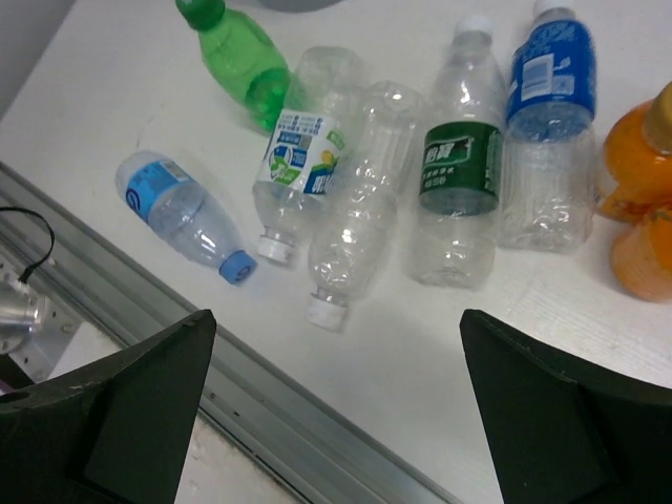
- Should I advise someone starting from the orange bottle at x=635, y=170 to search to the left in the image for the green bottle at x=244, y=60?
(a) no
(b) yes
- (b)
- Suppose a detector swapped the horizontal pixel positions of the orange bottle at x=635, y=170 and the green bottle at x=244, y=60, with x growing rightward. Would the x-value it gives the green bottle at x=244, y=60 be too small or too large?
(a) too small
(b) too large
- (b)
